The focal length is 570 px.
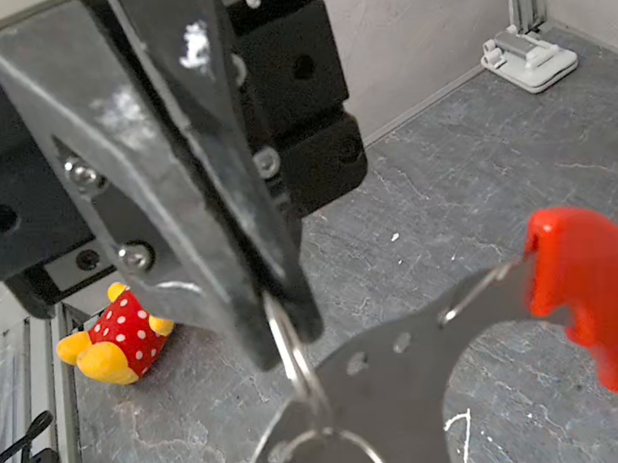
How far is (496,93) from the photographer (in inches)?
26.72

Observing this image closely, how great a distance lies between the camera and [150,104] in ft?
0.322

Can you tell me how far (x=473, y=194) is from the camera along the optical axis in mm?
585

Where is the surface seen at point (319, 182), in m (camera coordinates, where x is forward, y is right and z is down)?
(0.160, 0.003, -0.012)

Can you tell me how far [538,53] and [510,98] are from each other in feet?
0.185

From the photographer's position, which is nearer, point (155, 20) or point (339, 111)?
point (155, 20)

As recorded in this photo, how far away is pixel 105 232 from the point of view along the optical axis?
0.425 ft

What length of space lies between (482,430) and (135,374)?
0.344m

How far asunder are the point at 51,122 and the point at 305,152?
67 millimetres

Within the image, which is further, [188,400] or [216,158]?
[188,400]

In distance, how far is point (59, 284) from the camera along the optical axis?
157mm

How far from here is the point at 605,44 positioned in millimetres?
682

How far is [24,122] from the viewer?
4.88 inches

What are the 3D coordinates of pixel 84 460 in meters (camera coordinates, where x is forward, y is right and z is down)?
(0.563, -0.217, 0.212)

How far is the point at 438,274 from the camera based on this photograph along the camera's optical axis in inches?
21.17

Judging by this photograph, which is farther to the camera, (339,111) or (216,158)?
(339,111)

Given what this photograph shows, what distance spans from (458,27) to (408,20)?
8.1cm
